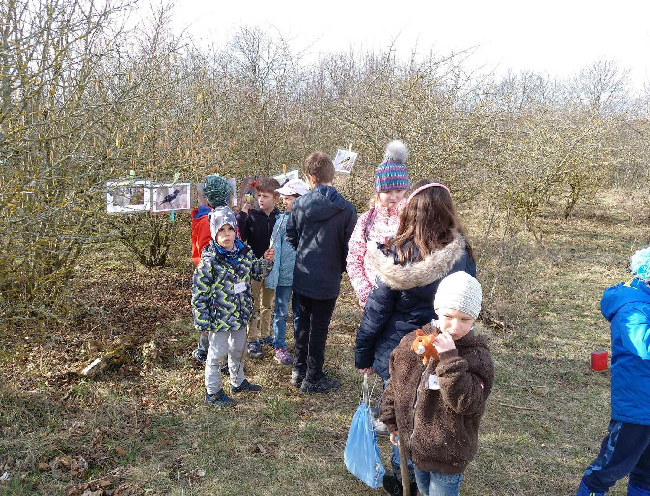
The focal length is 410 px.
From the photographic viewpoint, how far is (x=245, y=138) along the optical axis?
7.04 metres

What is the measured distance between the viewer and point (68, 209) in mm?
3137

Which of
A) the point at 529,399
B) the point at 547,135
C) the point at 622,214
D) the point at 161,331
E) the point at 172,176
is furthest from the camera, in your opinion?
the point at 622,214

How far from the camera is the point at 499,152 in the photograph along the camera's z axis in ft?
22.7

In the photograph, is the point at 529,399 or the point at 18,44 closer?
the point at 18,44

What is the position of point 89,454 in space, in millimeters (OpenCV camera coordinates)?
(-1465, 1284, 2521)

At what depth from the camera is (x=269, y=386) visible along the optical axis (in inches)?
134

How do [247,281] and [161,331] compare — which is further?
[161,331]

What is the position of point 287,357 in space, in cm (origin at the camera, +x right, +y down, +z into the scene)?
(-35, 101, 376)

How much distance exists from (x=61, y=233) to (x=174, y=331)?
4.70ft

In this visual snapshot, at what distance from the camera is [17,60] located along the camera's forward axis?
9.12 ft

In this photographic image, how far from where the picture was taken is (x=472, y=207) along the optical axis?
9102 millimetres

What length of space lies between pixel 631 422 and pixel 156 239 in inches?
226

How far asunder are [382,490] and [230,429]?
3.62ft

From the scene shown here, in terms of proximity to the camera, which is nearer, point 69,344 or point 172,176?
point 69,344

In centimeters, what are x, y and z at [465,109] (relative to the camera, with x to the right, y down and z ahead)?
(200, -198, 577)

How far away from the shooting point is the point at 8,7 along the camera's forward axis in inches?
123

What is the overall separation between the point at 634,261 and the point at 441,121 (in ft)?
12.1

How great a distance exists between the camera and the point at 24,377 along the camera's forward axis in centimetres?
320

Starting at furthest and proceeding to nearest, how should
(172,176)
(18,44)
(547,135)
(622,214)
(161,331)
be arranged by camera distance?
(622,214) → (547,135) → (172,176) → (161,331) → (18,44)

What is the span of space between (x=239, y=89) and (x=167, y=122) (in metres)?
1.96

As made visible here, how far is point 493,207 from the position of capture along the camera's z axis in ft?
30.7

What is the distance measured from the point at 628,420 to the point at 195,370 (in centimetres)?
310
